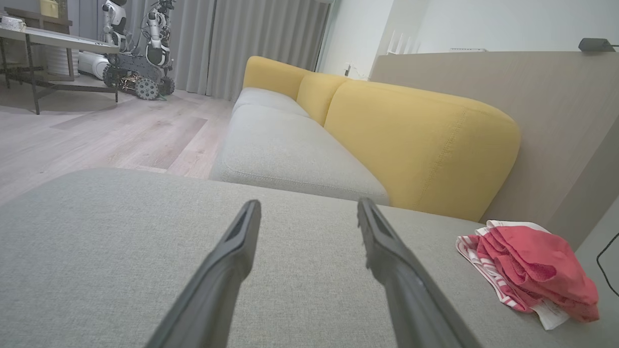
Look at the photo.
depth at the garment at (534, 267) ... 34.9 cm.
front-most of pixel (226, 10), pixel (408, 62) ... Pixel (408, 62).
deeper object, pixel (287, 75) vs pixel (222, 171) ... Pixel (287, 75).
